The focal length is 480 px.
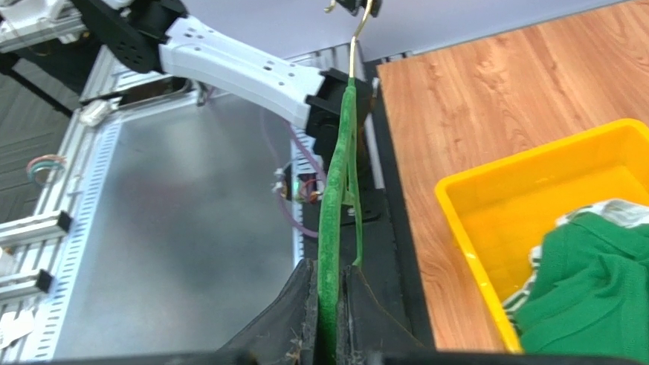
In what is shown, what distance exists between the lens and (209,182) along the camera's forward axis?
76.2cm

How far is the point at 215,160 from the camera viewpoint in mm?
793

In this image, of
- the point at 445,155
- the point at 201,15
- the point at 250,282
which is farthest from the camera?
the point at 201,15

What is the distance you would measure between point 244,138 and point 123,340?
363 mm

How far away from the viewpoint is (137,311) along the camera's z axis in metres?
0.63

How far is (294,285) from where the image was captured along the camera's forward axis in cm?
11.7

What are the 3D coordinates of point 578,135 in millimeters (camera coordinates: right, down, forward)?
(295, -54, 552)

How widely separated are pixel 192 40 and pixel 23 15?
956mm

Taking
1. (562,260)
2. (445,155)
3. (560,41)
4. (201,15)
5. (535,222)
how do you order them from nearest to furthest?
1. (562,260)
2. (535,222)
3. (445,155)
4. (560,41)
5. (201,15)

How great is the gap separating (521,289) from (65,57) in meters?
1.33

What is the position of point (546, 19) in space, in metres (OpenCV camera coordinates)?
(0.395, -0.288, 0.858)

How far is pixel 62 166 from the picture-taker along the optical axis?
893mm

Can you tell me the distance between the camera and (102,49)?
1.16 metres

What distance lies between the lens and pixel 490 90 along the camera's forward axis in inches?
28.67

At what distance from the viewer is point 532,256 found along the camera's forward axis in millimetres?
515

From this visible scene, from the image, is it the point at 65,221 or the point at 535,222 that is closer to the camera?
the point at 535,222

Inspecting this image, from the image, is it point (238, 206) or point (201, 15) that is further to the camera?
point (201, 15)

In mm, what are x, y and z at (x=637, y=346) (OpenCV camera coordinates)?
(243, 127, 356)

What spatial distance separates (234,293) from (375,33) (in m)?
0.54

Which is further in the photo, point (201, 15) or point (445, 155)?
point (201, 15)

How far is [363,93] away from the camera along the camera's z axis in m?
0.59

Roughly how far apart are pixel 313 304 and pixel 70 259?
0.74 m

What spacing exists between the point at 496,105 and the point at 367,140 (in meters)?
0.20
